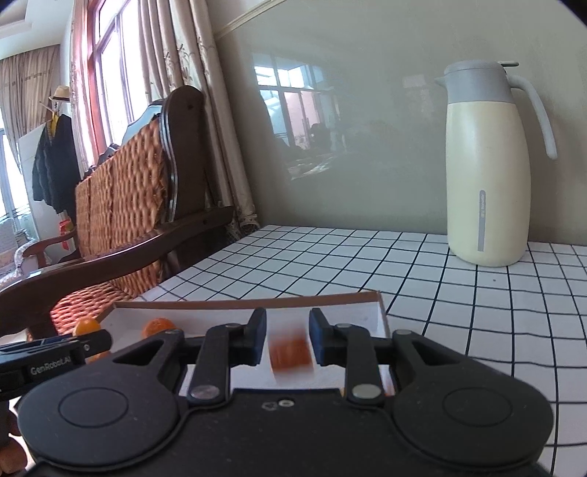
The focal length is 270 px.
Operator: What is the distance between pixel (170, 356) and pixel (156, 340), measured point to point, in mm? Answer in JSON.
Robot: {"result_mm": 12}
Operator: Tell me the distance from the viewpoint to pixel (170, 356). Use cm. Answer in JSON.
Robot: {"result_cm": 7.3}
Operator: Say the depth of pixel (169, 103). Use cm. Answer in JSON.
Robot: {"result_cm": 54.5}
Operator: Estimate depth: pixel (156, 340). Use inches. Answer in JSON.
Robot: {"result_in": 3.2}
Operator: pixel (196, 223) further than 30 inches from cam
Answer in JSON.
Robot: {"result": false}
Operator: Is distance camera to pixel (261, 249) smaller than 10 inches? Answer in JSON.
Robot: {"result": false}
